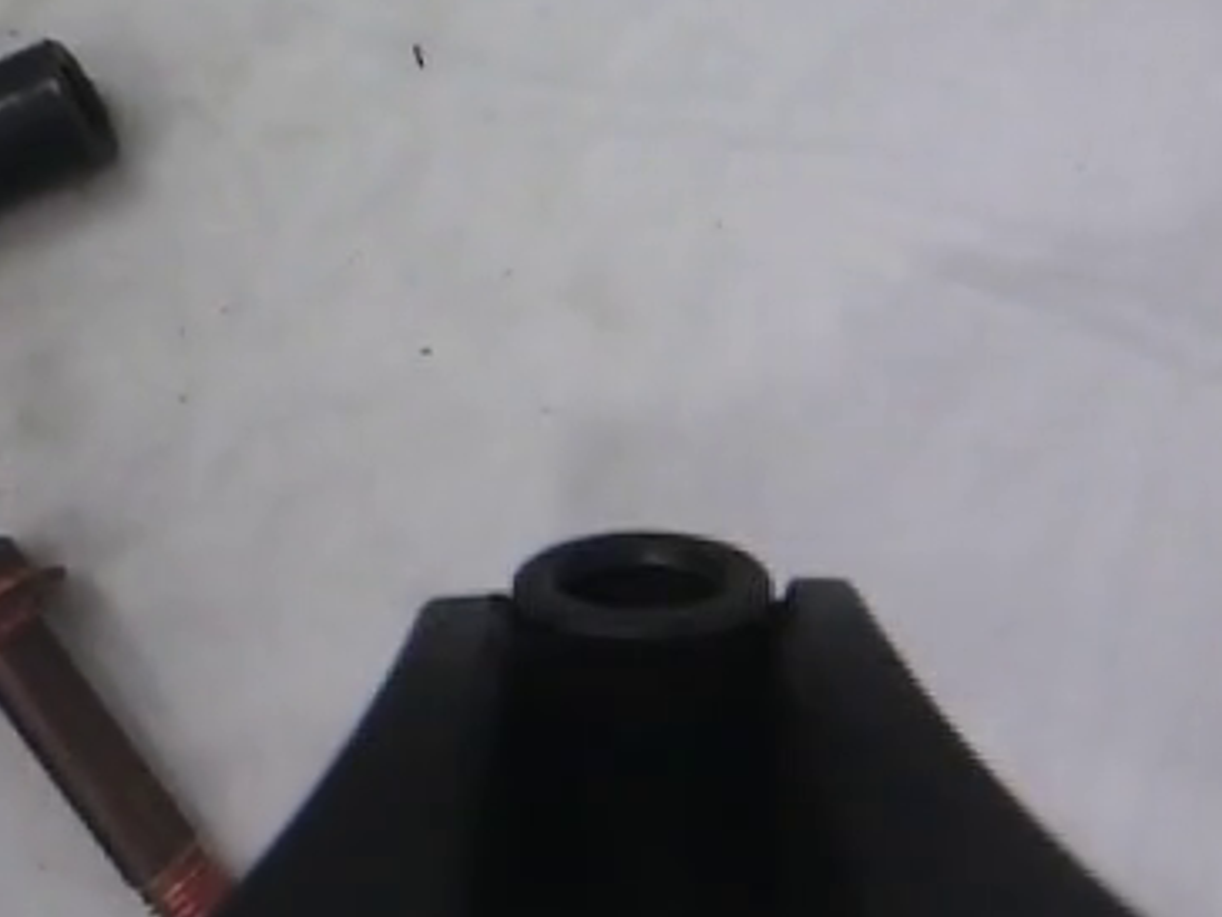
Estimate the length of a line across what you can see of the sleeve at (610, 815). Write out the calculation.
Actual size ≈ 1.6 cm
Edge pixels: (517, 815), (772, 817)
Size in the image = sqrt((772 - 517)^2 + (817 - 815)^2) = 255 px
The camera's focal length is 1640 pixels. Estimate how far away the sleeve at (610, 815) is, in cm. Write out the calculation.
Depth = focal length * actual size / size in the image = 1640 * 1.6 / 255 = 10.3 cm
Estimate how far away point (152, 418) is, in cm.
21.0
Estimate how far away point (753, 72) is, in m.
0.215
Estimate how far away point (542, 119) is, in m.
0.214
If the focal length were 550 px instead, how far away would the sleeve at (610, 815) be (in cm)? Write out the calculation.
Depth = focal length * actual size / size in the image = 550 * 1.6 / 255 = 3.5 cm
